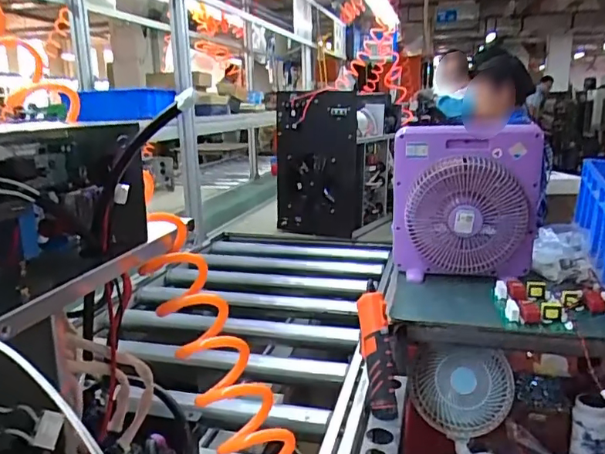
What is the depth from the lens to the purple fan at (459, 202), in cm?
120.9
